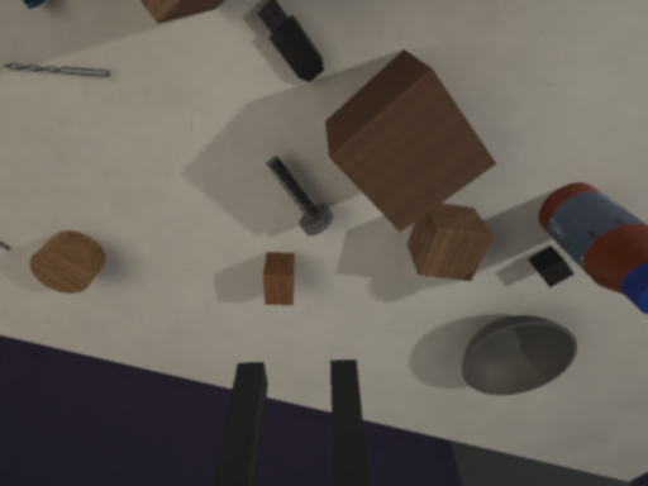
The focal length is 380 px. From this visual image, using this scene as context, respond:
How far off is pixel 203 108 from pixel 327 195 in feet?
0.321

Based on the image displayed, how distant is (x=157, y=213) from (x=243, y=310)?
0.110 m

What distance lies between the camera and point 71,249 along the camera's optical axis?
26.4 centimetres

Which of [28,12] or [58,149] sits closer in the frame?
[28,12]

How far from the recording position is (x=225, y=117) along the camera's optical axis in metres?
0.236

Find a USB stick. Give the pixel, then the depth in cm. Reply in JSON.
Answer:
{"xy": [291, 42], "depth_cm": 20.7}

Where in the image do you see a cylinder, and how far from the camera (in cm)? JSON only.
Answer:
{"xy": [67, 262], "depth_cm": 26.6}

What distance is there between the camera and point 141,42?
212mm

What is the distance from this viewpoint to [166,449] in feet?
5.456

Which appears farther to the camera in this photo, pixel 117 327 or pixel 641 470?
pixel 641 470

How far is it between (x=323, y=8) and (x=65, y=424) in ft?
6.227

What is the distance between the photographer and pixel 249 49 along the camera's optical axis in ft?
0.706

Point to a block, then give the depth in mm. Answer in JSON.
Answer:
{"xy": [405, 142], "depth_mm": 186}

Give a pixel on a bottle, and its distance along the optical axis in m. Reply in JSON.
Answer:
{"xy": [600, 239], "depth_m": 0.226}

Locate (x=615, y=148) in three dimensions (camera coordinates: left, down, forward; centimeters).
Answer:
(-19.7, -6.4, 25.5)

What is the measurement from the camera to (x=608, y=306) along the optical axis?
339mm

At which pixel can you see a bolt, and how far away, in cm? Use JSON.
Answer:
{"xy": [313, 214], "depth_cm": 25.9}

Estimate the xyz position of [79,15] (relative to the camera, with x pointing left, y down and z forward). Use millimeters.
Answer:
(132, -122, 204)

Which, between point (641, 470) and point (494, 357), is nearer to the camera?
point (494, 357)

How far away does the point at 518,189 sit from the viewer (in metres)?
0.270

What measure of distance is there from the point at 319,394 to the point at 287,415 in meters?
1.275

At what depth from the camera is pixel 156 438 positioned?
5.280ft
